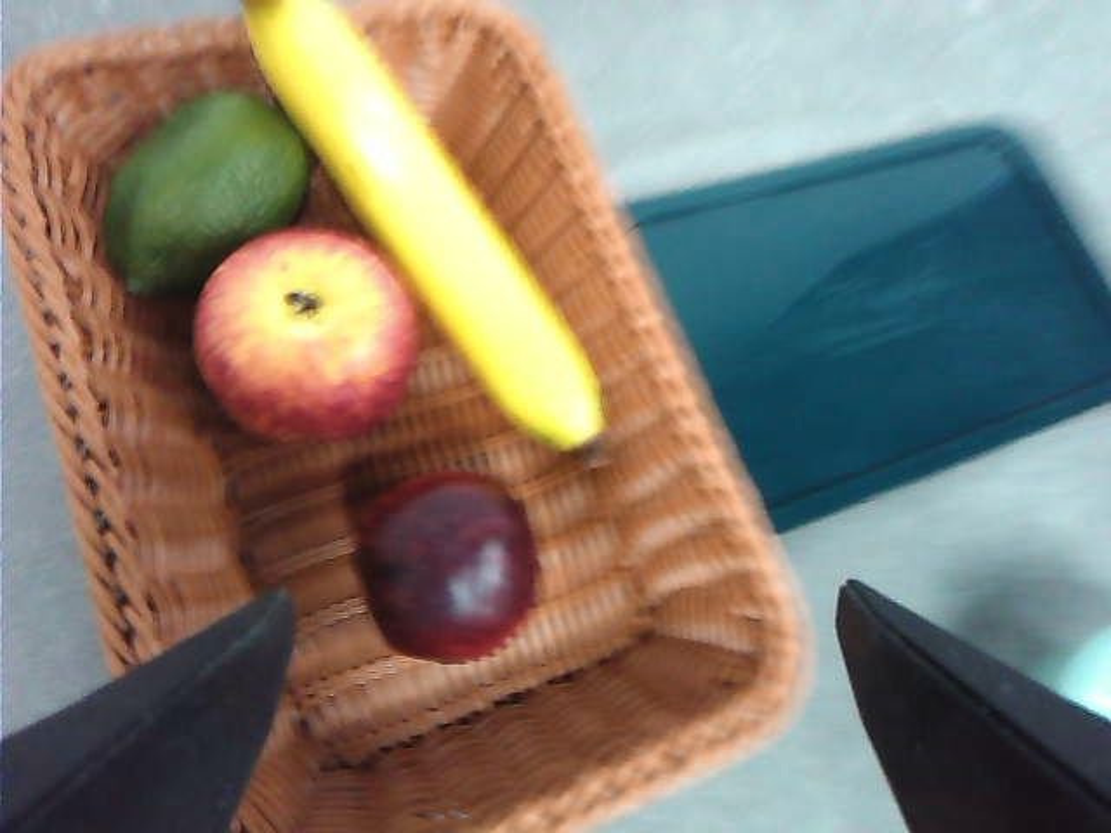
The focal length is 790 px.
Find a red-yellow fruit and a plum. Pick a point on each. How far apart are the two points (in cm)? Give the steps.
Red-yellow fruit: pixel (308, 335), depth ≈ 23.9 cm
Plum: pixel (447, 566), depth ≈ 23.3 cm
Offset in the image plane ≈ 8.1 cm
Depth offset = 23.9 − 23.3 = 0.6 cm
Straight-line distance = √(offset in the image plane² + depth offset²) = √(8.1² + 0.6²) = 8.1 cm
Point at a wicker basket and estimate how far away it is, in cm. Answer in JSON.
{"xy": [105, 436], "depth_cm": 23.4}
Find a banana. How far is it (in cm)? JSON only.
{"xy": [426, 228], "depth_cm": 28.3}
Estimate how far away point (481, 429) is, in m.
0.313
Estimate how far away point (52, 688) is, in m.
0.263
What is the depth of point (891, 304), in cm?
38.4
